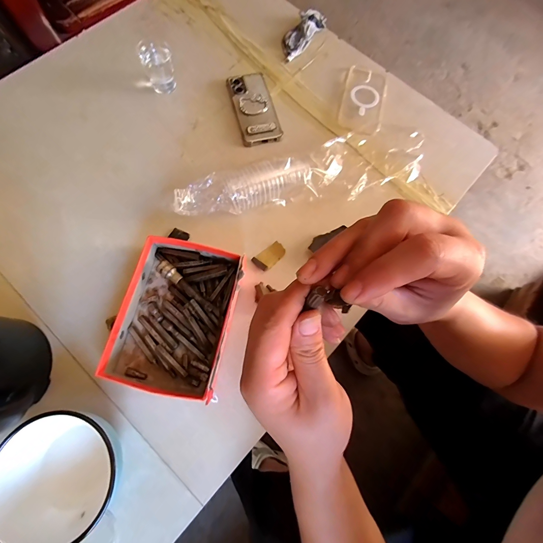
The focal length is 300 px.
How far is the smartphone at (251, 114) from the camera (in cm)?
57.3
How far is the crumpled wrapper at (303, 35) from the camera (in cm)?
63.6
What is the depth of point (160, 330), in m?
0.410
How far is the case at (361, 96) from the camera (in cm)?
59.6
